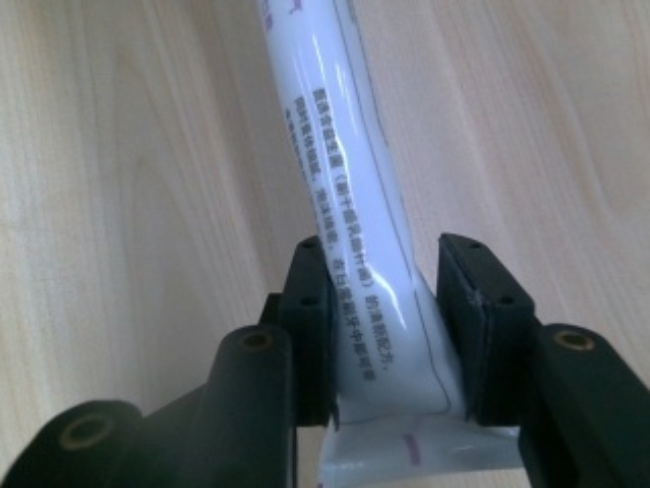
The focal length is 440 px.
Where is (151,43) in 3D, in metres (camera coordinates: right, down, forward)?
(-0.063, -0.073, 0.163)

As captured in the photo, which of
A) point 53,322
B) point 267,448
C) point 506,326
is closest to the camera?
point 267,448

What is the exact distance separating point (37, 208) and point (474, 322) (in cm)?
14.8

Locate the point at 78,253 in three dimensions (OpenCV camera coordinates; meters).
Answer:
(-0.082, 0.003, 0.152)

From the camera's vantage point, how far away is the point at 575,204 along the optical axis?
0.160m

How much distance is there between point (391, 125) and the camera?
0.531 ft

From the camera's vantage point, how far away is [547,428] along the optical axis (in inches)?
2.48

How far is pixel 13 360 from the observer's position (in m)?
0.147

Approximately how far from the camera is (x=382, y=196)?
0.083 metres

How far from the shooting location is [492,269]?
0.082 meters

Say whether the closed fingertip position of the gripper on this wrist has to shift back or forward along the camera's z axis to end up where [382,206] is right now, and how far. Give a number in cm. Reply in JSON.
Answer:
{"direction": "back", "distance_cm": 2.9}

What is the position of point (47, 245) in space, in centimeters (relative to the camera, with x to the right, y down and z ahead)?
(-9.2, 0.0, 15.2)

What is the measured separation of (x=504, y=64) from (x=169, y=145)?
12.9 centimetres

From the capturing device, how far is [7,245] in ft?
0.497

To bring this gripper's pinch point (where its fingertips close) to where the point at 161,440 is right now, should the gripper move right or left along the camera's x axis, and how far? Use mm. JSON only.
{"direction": "left", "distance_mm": 36}

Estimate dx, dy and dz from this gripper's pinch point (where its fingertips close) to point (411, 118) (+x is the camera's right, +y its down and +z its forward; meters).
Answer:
(0.017, -0.053, 0.051)

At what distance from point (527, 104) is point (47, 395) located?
19.6 cm

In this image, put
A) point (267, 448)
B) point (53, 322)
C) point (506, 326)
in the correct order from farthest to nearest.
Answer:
point (53, 322)
point (506, 326)
point (267, 448)

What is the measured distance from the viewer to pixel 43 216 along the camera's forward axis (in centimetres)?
15.3

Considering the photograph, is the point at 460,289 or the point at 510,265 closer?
the point at 460,289

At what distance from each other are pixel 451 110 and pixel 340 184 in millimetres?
99

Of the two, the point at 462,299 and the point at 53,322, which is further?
the point at 53,322

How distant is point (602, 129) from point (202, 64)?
0.153 m

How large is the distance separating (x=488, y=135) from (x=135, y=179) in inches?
5.06

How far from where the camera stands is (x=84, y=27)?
0.163 m

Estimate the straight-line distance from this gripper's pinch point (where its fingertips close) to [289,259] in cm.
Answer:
5.1
